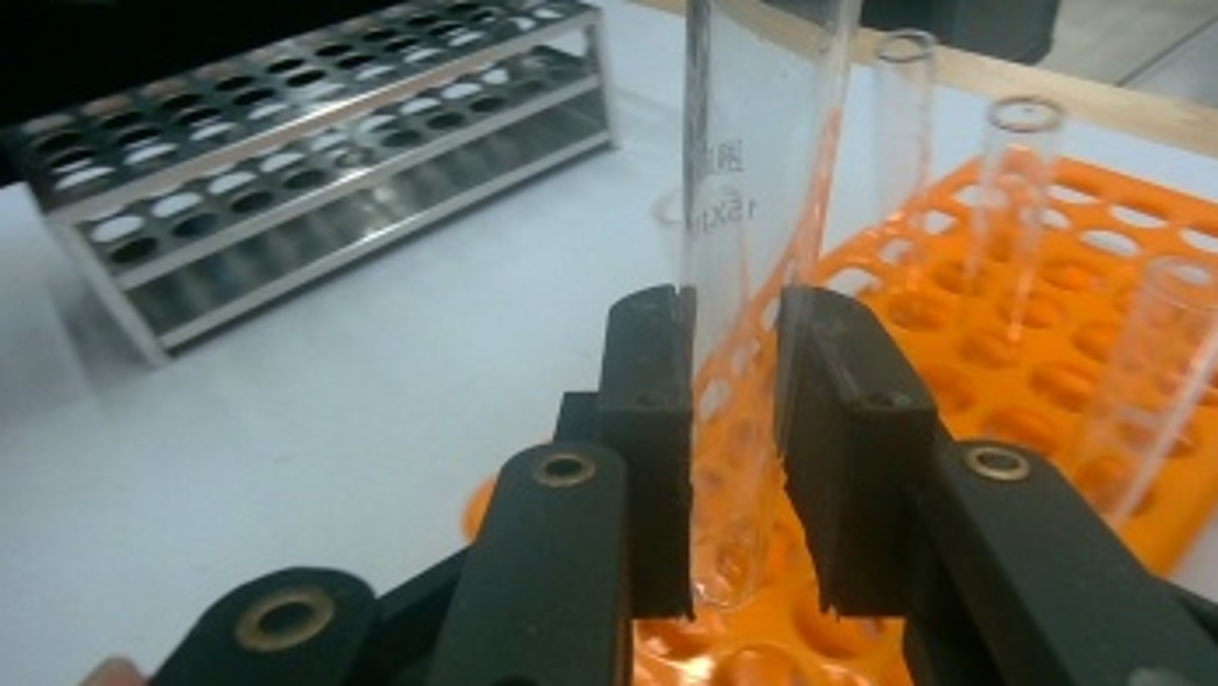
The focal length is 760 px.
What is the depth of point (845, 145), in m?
0.396
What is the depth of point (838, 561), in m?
0.082
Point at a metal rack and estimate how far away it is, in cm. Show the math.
Location: (393, 148)
Opposite edges: (72, 251), (582, 4)
Size in pixels = √((582 − 72)² + (251 − 4)²) = 567 px
True size ≈ 23.7 cm
Depth = focal length × true size / size in pixels = 760 × 23.7 / 567 = 31.8 cm
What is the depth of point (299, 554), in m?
0.233
